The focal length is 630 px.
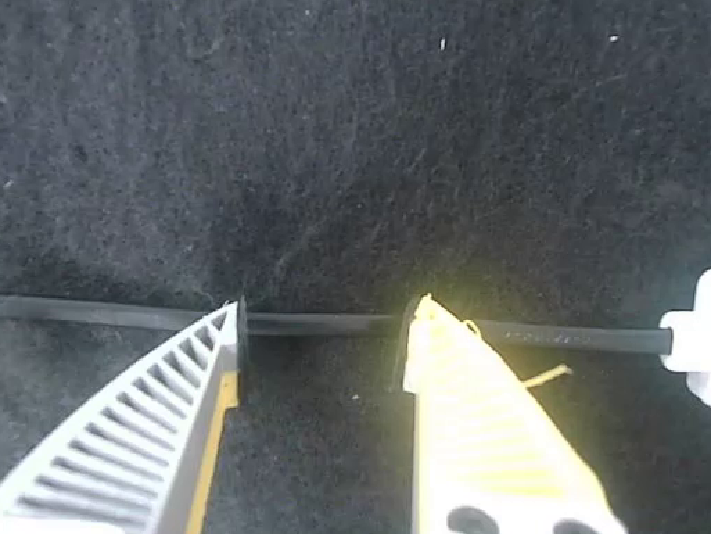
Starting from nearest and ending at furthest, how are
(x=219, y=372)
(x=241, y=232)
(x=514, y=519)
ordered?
(x=514, y=519) < (x=219, y=372) < (x=241, y=232)

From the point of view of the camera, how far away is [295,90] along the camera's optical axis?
115 millimetres

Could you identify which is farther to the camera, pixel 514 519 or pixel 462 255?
pixel 462 255

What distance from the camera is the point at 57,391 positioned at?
0.394 feet

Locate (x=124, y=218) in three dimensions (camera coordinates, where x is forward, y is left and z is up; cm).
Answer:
(11.5, 4.3, 0.9)

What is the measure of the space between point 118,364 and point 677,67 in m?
0.121

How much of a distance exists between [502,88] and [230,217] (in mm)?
57

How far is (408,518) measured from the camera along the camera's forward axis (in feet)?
0.436

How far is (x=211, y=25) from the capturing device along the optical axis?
111mm

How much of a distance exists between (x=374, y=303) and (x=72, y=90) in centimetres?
6.9

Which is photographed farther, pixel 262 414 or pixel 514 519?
pixel 262 414

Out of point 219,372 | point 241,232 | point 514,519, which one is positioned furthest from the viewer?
point 241,232

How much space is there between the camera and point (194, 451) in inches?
3.30

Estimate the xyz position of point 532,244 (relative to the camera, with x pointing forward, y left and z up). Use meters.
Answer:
(0.125, -0.034, 0.004)

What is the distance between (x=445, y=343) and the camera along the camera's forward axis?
0.109 metres

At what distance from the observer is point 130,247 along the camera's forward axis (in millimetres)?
116

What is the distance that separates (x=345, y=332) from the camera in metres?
0.124

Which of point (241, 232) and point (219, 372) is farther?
point (241, 232)

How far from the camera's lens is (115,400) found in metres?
0.086

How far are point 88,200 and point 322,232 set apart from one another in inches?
1.74

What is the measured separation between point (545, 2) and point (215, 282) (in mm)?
81

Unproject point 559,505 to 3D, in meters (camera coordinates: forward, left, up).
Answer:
(0.079, -0.024, -0.028)
